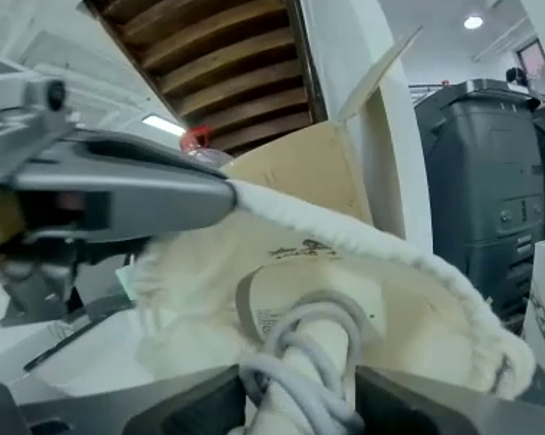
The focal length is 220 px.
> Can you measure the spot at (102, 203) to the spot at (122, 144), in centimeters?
5.0 cm
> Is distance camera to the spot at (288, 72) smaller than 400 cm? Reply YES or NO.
YES
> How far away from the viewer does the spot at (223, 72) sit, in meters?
1.752 m
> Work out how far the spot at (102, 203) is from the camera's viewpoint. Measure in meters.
0.084 m
